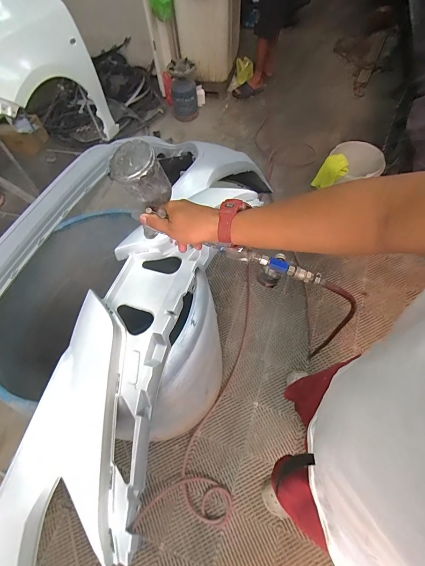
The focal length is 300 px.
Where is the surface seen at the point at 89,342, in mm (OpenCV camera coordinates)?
(-249, 121, 612)

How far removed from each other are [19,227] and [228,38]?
212.6 cm

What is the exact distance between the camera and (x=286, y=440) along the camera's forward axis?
1.293 meters

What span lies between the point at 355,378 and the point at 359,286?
4.294ft

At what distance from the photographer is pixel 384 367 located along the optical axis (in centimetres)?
34.2

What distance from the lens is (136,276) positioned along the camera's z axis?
71.7 cm

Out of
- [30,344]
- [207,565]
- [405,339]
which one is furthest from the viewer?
[207,565]

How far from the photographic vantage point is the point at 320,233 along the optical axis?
395mm

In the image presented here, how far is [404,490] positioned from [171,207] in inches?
18.19

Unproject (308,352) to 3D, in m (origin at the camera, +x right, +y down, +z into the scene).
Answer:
(0.466, 0.337, 1.466)

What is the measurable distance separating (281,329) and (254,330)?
0.450 feet

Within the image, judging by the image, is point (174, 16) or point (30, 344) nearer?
point (30, 344)

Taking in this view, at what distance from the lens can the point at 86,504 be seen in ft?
1.762

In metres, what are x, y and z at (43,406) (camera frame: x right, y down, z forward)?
(-0.312, 0.228, 0.559)

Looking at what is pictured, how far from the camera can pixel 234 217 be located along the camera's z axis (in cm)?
46.0

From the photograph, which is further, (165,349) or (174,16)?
(174,16)

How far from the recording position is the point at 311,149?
2.249m

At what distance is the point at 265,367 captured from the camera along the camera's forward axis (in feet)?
4.759

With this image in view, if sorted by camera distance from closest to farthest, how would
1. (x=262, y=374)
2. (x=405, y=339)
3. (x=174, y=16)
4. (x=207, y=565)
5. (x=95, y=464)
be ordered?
(x=405, y=339), (x=95, y=464), (x=207, y=565), (x=262, y=374), (x=174, y=16)

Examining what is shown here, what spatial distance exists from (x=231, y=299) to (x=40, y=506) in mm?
1209

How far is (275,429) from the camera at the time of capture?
1316 mm

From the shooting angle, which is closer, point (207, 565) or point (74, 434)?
point (74, 434)

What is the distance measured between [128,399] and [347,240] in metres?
0.489
